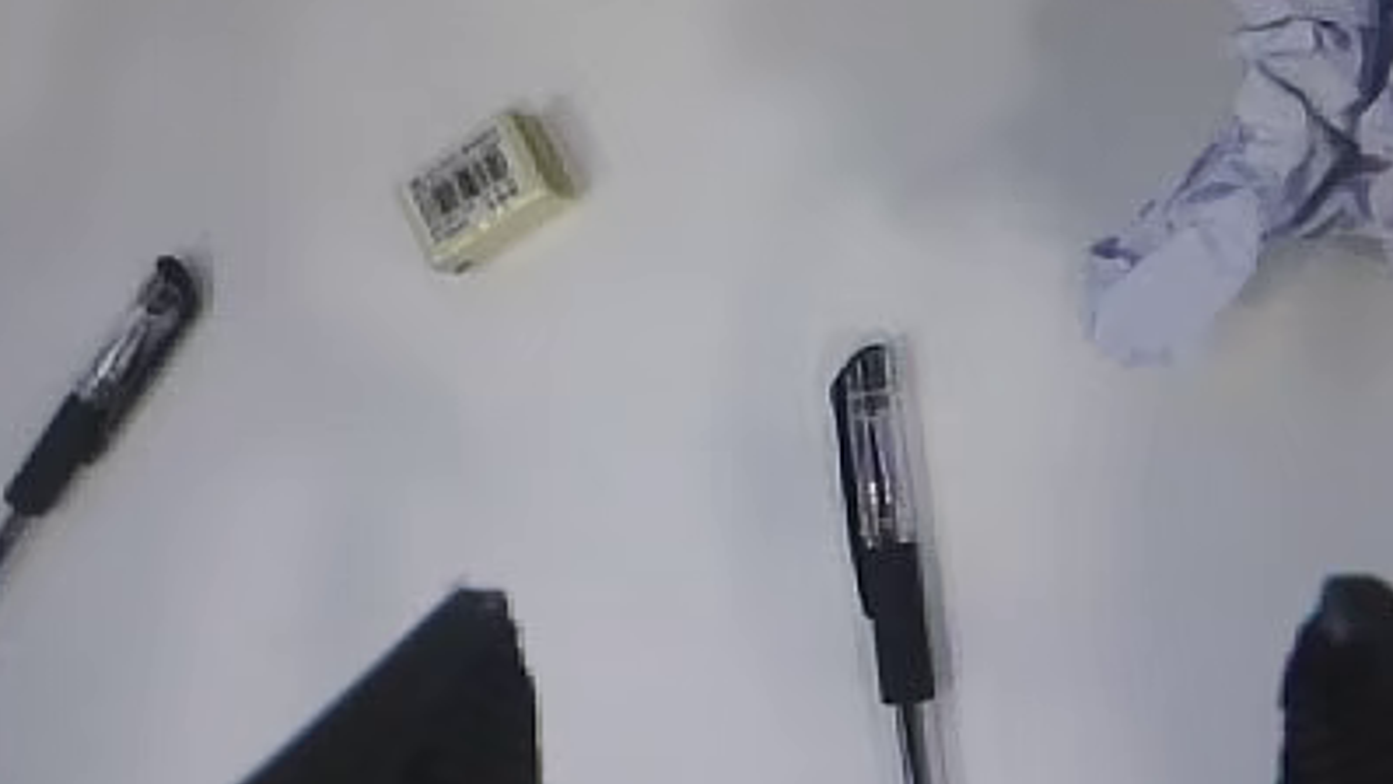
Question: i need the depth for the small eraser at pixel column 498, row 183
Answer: 14.2 in.

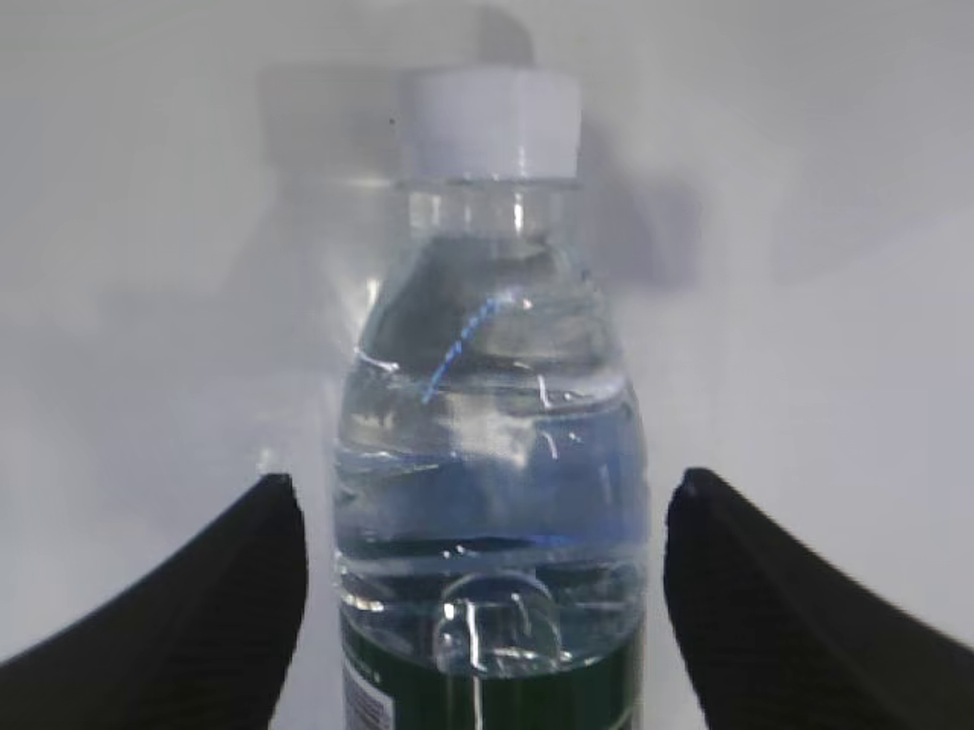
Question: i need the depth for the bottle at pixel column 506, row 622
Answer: 5.0 in.

